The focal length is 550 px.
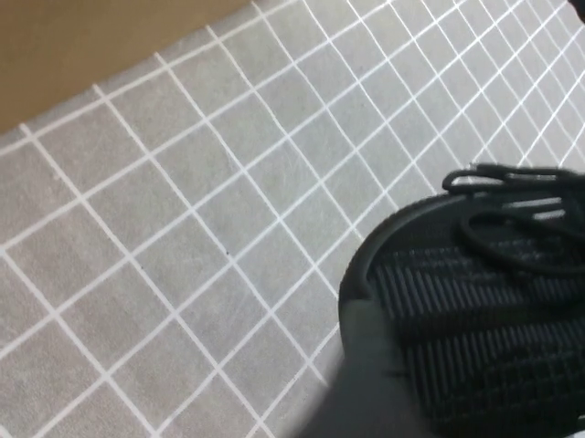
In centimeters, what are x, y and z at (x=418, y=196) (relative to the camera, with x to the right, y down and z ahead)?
(10.3, -2.8, 44.4)

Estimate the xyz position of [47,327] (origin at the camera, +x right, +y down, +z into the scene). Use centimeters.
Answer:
(-11.6, 4.6, 26.7)

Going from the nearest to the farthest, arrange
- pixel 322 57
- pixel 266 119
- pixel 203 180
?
pixel 203 180, pixel 266 119, pixel 322 57

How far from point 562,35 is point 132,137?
57.8 centimetres

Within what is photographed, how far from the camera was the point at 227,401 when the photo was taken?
12.06 inches

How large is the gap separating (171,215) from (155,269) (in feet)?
0.110

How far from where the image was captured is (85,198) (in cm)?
29.4

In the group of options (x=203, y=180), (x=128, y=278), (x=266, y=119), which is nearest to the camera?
(x=128, y=278)

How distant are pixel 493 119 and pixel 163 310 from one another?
0.383 meters

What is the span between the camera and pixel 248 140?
1.197 feet

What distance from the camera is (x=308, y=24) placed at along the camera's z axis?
42.8cm

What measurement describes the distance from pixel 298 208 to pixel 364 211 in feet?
0.194

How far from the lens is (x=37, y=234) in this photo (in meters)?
0.276

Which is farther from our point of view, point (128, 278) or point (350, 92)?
point (350, 92)

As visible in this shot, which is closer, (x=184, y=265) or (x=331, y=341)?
(x=184, y=265)

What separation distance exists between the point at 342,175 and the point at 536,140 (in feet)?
0.901

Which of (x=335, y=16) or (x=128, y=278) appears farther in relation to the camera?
(x=335, y=16)

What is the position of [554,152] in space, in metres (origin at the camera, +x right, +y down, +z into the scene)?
(0.275, -0.082, 0.582)

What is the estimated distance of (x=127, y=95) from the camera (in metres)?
0.325

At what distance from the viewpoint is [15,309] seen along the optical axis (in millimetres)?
261

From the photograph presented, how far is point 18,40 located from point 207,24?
19.2 centimetres

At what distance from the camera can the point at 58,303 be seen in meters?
0.273

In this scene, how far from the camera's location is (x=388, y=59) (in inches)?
18.55
